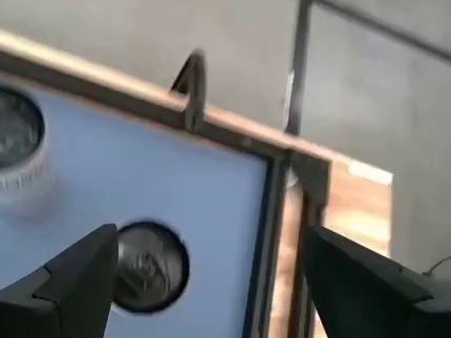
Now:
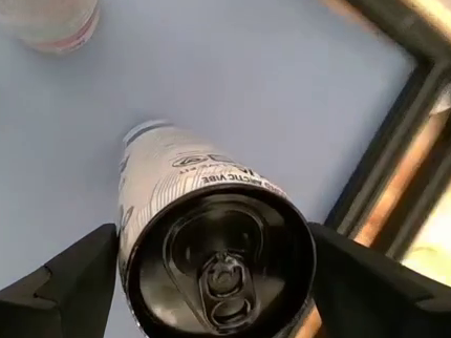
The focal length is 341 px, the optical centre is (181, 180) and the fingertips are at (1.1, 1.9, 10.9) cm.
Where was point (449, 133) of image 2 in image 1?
[304, 197]
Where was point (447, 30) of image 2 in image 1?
[273, 140]
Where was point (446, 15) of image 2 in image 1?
[269, 132]
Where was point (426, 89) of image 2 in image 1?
[276, 175]
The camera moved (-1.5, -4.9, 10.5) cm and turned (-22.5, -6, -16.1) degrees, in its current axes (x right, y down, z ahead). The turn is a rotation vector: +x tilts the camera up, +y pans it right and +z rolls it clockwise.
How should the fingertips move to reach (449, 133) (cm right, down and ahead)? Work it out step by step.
Same point in image 1: (304, 197)
Lens distortion: small
Corrected for the turn = (304, 197) rotated by (22.5, 6, 16.1) degrees = (361, 101)
Disparity in x = 361 - 449 = -88 px
Pixels from centre = 361 - 181 = 180 px
Depth = (focal length * move right - pixels from centre * move ahead) / disparity = (341 * (-1.5) - 180 * 10.5) / (-88) = (-511.5 - 1890) / (-88) = -2401.5 / (-88) = 27.3 cm
Right of the camera: about 21.8 cm
Down from the camera: about -3.8 cm
Offset = (right, down, depth) - fingertips = (21.8, -3.8, 27.3) - (1.1, 1.9, 10.9) = (20.7, -5.7, 16.4) cm
Is that point where the fingertips would close? no
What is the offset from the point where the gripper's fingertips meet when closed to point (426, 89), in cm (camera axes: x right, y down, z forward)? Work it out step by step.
Same point in image 1: (276, 175)
Lens distortion: small
Corrected for the turn = (276, 175) rotated by (22.5, 6, 16.1) degrees = (342, 68)
Disparity in x = 342 - 426 = -84 px
Pixels from centre = 342 - 181 = 161 px
Depth = (focal length * move right - pixels from centre * move ahead) / disparity = (341 * (-1.5) - 161 * 10.5) / (-84) = (-511.5 - 1690.5) / (-84) = -2202 / (-84) = 26.2 cm
Right of the camera: about 19.1 cm
Down from the camera: about -7.1 cm
Offset = (right, down, depth) - fingertips = (19.1, -7.1, 26.2) - (1.1, 1.9, 10.9) = (18.0, -9.0, 15.3) cm
Is that point where the fingertips would close? no
